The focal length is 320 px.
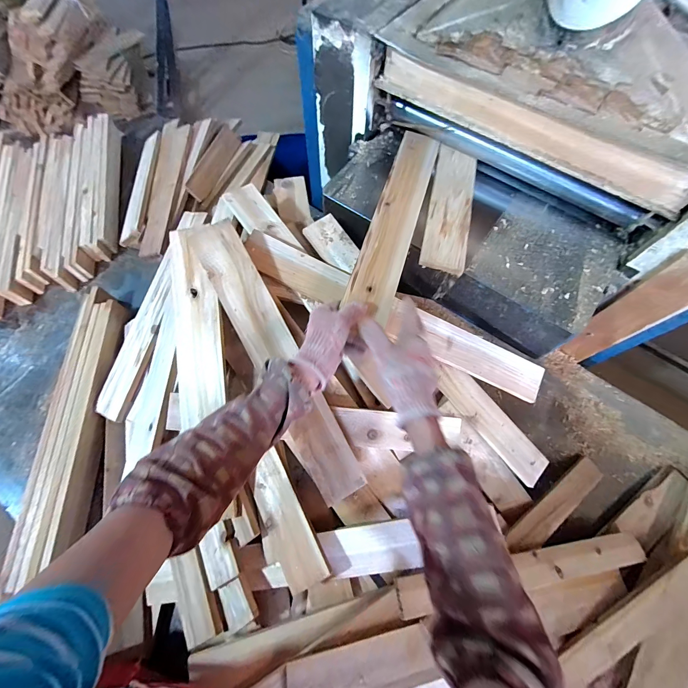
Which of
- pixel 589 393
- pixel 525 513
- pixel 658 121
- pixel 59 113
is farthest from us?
pixel 59 113

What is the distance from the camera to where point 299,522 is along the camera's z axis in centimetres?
49.2

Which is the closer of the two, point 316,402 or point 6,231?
point 316,402

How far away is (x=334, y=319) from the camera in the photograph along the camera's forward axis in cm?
43.4

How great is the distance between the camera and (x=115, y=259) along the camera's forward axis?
0.86m

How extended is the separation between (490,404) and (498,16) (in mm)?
601

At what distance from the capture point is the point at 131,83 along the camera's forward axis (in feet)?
5.45

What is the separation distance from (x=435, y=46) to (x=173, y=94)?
193.5 cm

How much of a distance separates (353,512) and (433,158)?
2.269 ft

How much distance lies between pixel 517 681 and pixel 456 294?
521 millimetres

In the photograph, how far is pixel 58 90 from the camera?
1592 millimetres

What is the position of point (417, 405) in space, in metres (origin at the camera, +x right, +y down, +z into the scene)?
(0.085, 0.072, 0.364)

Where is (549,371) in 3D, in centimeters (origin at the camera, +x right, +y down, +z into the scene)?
(49.5, 6.8, 75.3)

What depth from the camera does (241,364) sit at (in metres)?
0.55

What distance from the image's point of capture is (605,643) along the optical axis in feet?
1.65

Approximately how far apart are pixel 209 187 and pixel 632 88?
2.947 feet

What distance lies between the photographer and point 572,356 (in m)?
0.76

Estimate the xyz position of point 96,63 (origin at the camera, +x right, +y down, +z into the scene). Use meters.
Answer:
(-1.278, -1.448, 1.663)

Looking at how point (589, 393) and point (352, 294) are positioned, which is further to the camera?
point (589, 393)

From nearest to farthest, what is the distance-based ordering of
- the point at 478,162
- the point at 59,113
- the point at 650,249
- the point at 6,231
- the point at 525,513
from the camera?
the point at 650,249 < the point at 525,513 < the point at 478,162 < the point at 6,231 < the point at 59,113

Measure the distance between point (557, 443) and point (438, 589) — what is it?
0.53m

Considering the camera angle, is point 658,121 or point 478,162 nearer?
point 658,121

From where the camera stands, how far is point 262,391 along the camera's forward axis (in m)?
0.39
